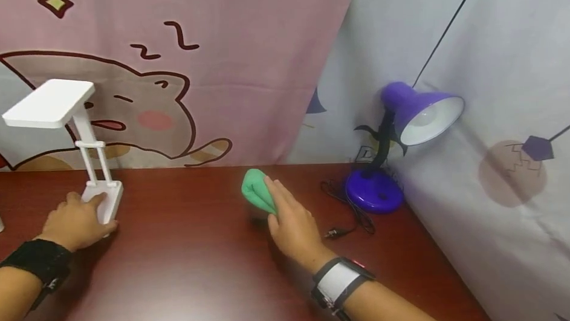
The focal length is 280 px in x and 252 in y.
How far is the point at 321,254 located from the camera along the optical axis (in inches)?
16.00

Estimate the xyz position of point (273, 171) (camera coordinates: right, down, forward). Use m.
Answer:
(-0.033, 0.034, 0.770)

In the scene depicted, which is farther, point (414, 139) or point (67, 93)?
point (414, 139)

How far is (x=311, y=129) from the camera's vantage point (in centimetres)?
67.2

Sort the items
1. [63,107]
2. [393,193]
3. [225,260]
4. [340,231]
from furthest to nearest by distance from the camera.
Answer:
[393,193]
[340,231]
[225,260]
[63,107]

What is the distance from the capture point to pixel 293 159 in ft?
2.437

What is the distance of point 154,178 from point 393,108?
0.576 m

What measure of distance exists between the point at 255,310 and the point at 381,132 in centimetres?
47.9

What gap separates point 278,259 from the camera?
20.41 inches

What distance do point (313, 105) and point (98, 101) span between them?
16.71 inches

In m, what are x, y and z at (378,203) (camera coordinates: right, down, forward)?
(0.216, 0.113, 0.677)

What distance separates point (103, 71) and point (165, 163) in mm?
259

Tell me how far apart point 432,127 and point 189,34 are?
448 mm

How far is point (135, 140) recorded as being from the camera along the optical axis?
1.892 ft

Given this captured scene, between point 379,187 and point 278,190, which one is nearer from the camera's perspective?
point 278,190

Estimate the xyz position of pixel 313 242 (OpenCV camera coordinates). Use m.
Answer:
(0.043, 0.136, 0.419)

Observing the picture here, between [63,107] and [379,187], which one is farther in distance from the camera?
[379,187]

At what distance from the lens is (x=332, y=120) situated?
0.671 metres

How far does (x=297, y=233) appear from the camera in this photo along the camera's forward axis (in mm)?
423

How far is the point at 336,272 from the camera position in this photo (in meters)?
0.383

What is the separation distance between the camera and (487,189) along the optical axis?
18.75 inches

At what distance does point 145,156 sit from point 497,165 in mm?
665

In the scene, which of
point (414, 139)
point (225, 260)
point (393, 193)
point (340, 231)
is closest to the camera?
point (225, 260)
